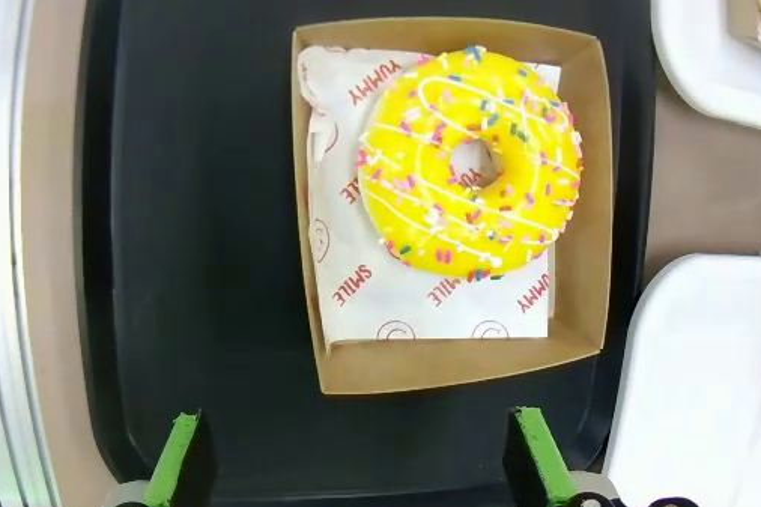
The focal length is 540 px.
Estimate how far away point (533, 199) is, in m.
0.22
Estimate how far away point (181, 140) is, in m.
0.22
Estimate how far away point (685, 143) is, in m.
0.28
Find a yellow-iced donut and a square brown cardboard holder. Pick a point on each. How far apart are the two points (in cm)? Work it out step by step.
Yellow-iced donut: pixel (448, 229), depth ≈ 21.7 cm
Square brown cardboard holder: pixel (352, 367), depth ≈ 23.0 cm
Difference in the image plane ≈ 7.1 cm
Depth difference = 23.0 − 21.7 = 1.3 cm
Distance = √(difference in the image plane² + depth difference²) = √(7.1² + 1.3²) = 7.2 cm
